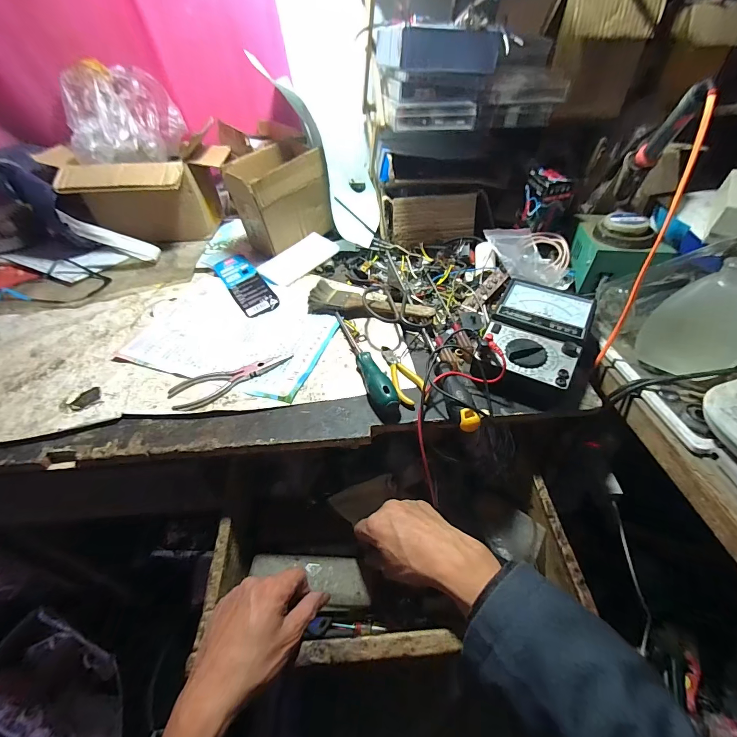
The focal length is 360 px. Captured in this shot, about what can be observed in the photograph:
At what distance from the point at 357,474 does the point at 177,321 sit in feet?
1.180

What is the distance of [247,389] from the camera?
458mm

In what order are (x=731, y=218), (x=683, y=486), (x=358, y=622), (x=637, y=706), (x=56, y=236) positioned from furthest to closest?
(x=56, y=236)
(x=731, y=218)
(x=358, y=622)
(x=683, y=486)
(x=637, y=706)

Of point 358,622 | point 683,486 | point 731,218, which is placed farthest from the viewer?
point 731,218

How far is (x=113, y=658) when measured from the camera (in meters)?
0.822

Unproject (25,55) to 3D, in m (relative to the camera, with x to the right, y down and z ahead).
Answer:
(-0.569, -0.519, 0.603)

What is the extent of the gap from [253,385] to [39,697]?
0.918 m

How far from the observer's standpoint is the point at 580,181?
0.613m

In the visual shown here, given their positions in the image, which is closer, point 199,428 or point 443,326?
point 199,428

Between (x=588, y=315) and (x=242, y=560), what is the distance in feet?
1.718

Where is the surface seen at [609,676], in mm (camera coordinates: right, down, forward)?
(185, 237, 280)

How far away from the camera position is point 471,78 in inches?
19.13

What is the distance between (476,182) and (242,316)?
0.440 meters

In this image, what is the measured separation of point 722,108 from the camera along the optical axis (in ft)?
2.090

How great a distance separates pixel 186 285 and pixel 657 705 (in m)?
0.754

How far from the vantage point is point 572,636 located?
0.985ft

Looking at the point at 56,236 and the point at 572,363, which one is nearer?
the point at 572,363

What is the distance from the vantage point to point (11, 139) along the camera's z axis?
715 millimetres

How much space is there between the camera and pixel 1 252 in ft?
2.384

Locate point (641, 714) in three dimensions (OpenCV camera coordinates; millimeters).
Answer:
(198, 251, 264)

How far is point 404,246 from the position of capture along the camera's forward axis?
638 mm

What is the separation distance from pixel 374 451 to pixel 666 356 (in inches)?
14.93

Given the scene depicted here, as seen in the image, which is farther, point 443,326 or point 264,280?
point 264,280
